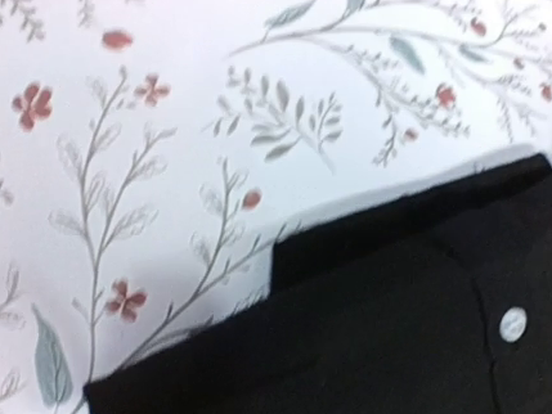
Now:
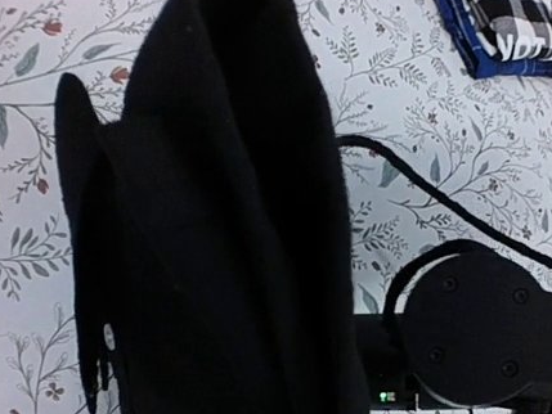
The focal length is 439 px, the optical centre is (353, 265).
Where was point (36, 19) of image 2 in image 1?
out of view
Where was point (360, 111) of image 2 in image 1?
[531, 29]
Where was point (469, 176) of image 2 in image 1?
out of view
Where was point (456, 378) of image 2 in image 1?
moved
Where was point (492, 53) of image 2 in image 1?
out of view
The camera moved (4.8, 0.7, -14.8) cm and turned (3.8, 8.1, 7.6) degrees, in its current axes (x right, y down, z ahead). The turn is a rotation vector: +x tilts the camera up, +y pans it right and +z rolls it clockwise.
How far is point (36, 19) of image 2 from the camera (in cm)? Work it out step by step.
Match in image 1: out of view, so can't triangulate
Depth ≈ 23.9 cm
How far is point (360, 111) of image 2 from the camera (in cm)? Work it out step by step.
Match in image 1: (531, 29)
Lens distortion: too large to triangulate
Depth ≈ 39.0 cm
